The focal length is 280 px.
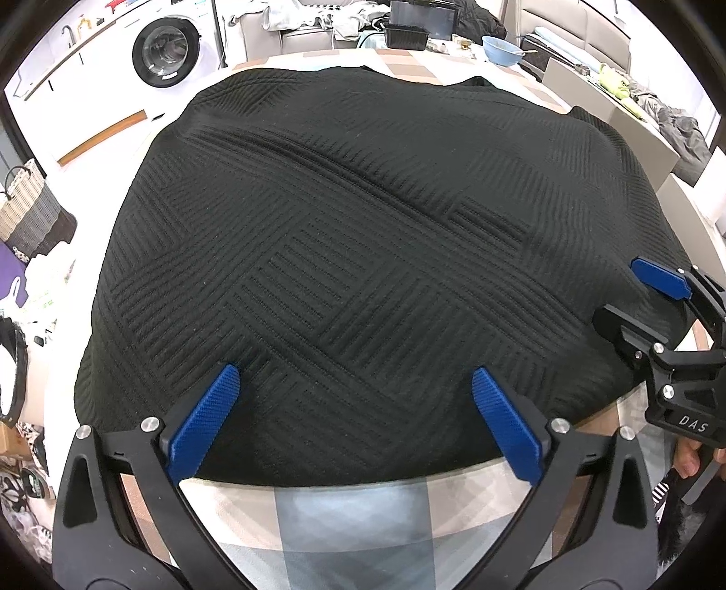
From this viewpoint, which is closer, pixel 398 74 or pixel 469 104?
pixel 469 104

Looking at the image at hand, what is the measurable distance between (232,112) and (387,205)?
0.664 feet

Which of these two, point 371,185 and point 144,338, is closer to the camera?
point 144,338

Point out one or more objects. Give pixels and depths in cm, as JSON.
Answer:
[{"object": "checked tablecloth", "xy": [344, 513], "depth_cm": 9.1}, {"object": "black knit garment", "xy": [363, 254], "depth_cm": 13.9}]

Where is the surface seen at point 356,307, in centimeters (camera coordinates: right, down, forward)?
(0.1, 0.9, 12.6)

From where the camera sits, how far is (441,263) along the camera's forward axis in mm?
139

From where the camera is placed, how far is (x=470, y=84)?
310mm

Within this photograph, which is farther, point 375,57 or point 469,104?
point 375,57

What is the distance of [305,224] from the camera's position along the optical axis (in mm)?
148

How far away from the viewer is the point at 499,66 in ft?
1.475

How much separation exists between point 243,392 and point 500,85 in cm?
59.6

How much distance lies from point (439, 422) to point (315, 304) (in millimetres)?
75

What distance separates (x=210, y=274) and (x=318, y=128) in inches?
5.49

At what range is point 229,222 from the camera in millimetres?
148

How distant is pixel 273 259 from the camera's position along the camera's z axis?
5.37 inches

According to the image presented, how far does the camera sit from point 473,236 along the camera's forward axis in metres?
0.147

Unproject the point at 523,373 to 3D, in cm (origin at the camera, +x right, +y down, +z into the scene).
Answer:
(7.9, 4.1, 10.9)

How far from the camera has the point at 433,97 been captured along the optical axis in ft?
0.864
